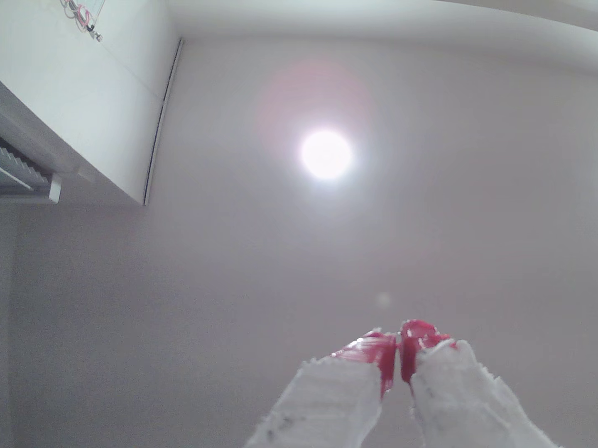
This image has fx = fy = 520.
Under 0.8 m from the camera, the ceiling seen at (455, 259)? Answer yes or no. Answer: no
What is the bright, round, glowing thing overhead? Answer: It is a ceiling light.
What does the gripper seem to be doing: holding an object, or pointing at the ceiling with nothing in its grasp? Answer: pointing at the ceiling, empty
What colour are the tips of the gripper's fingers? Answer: red
